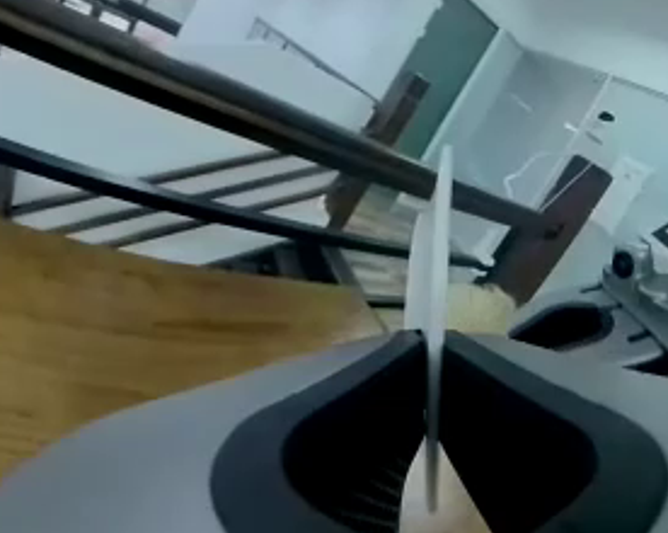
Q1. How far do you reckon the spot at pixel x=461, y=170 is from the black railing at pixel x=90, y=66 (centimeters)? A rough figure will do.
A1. approximately 395 centimeters

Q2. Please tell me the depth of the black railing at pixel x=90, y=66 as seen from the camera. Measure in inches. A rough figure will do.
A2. approximately 17 inches

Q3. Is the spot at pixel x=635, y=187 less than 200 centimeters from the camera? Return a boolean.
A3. false

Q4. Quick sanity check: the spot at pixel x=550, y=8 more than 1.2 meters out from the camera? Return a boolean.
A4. true

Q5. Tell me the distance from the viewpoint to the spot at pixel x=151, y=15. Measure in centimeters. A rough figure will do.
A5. approximately 514 centimeters

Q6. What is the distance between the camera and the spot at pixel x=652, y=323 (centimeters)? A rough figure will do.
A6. approximately 17 centimeters

